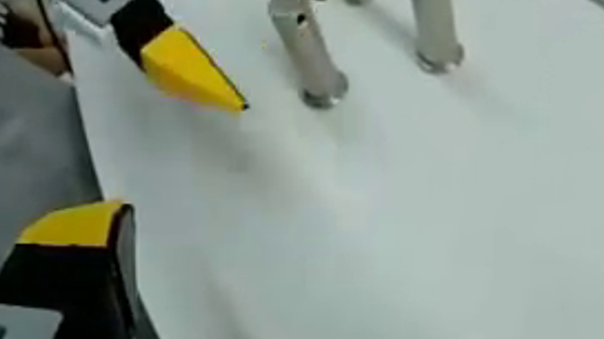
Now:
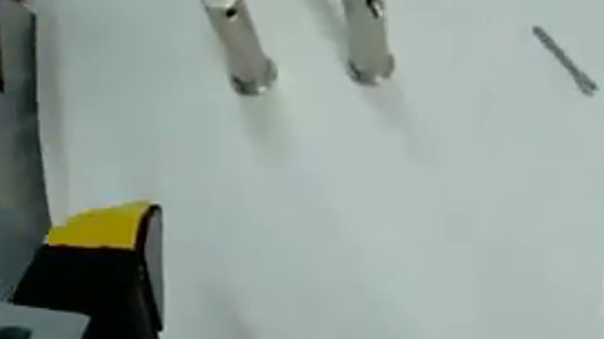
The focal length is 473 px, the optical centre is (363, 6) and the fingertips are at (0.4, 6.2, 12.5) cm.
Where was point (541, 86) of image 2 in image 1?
[603, 42]
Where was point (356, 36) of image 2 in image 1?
[423, 26]
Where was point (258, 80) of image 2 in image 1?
[331, 93]
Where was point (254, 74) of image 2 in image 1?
[326, 87]
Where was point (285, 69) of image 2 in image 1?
[356, 76]
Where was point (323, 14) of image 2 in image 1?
[378, 21]
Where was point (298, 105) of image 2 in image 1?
[378, 106]
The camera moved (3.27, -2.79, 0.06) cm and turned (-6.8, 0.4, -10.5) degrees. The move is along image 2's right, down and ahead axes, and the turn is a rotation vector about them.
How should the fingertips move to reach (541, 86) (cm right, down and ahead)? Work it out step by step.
Same point in image 1: (603, 42)
Lens distortion: noticeable, but triangulation still works here
With the camera's turn undone = (603, 42) rotated by (6.8, -0.4, 10.5) degrees = (592, 28)
Parallax in y = 28 - 86 = -58 px
Pixels from centre = 28 - 6 = 22 px
Depth = (focal length × move down - pixels from centre × move ahead) / parallax = (473 × (-2.79) - 22 × 0.06) / (-58) = (-1319.67 - 1.32) / (-58) = -1320.99 / (-58) = 22.8 cm
Right of the camera ≈ 9.2 cm
Down from the camera ≈ 4.1 cm
From the fingertips = (right, down, depth) - fingertips = (9.2, 4.1, 22.8) - (0.4, 6.2, 12.5) = (8.8, -2.1, 10.3) cm
Between the fingers? no
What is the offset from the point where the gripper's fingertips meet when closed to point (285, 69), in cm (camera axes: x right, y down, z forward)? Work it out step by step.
Same point in image 1: (356, 76)
Lens distortion: small
With the camera's turn undone = (356, 76) rotated by (6.8, -0.4, 10.5) degrees = (345, 17)
Parallax in x = 345 - 285 = 60 px
Pixels from centre = 345 - 363 = -18 px
Depth = (focal length × move right - pixels from centre × move ahead) / parallax = (473 × 3.27 - (-18) × 0.06) / 60 = (1546.71 - (-1.08)) / 60 = 1547.79 / 60 = 25.8 cm
Right of the camera = (x - centre x) × depth / focal length = (285 - 363) × 25.8 / 473 = -4.3 cm
Down from the camera = (y - centre y) × depth / focal length = (69 - 6) × 25.8 / 473 = 3.4 cm
From the fingertips = (right, down, depth) - fingertips = (-4.3, 3.4, 25.8) - (0.4, 6.2, 12.5) = (-4.7, -2.8, 13.3) cm
Between the fingers? no
